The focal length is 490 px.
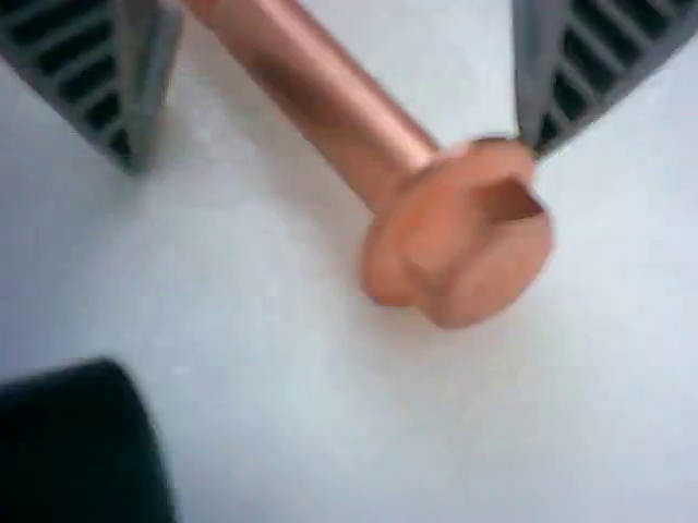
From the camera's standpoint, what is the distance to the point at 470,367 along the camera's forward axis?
13.6cm

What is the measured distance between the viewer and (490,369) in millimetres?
135

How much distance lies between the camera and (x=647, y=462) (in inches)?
5.24

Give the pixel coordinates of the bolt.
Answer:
(436, 218)

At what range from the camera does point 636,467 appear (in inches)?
5.26

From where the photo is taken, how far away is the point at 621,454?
13.4 cm

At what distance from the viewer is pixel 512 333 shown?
0.13 m
